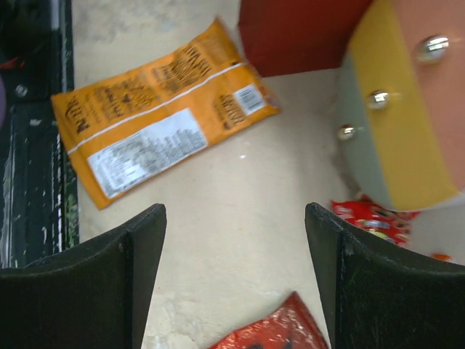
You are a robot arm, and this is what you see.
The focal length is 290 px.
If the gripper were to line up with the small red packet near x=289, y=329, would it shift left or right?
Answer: Right
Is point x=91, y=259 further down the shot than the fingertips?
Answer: Yes
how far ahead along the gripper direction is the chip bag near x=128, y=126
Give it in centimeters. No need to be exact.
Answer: 21 centimeters
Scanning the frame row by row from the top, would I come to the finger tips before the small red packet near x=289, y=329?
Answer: Yes
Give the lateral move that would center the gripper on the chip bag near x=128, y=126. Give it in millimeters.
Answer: Left 146 millimeters
